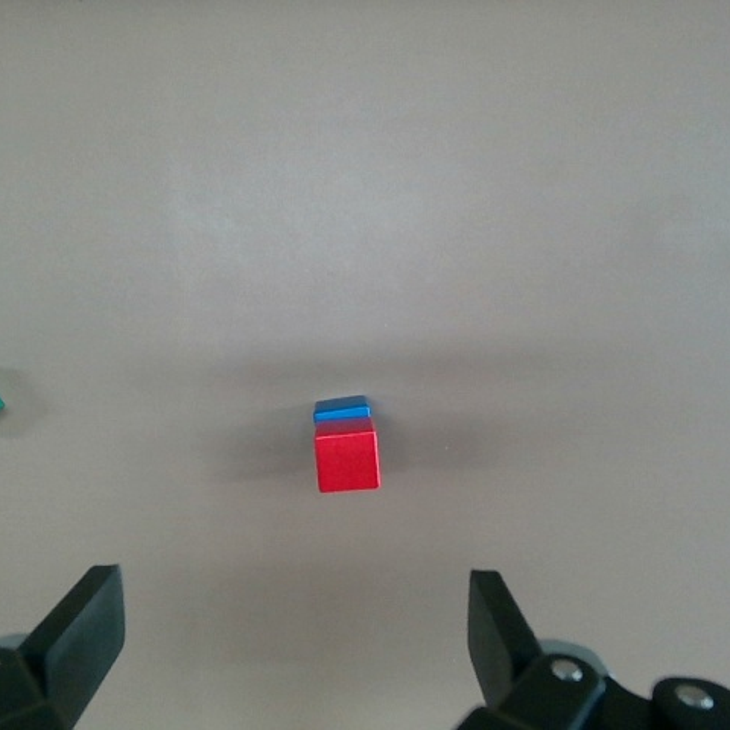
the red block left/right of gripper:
Right.
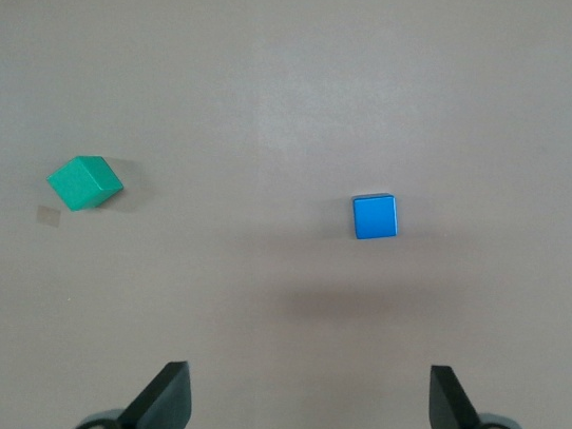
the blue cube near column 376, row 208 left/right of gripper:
Right.
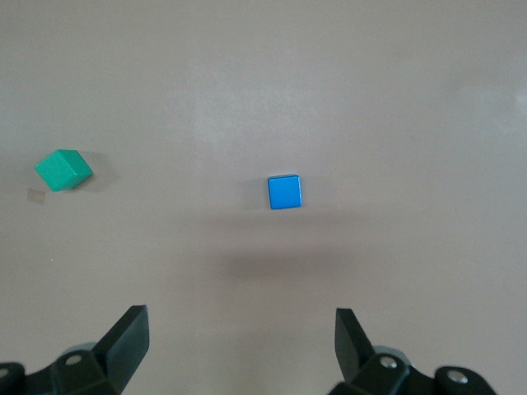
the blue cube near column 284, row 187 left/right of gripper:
Right.
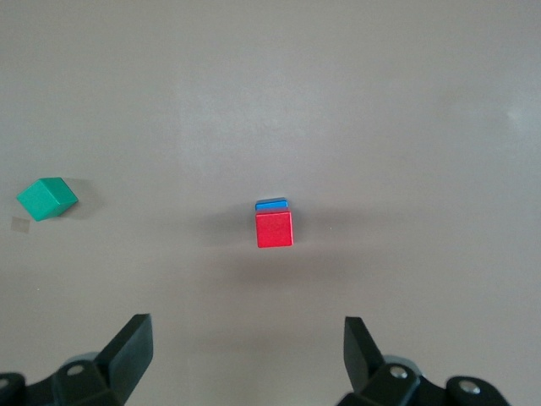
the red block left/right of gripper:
Right.
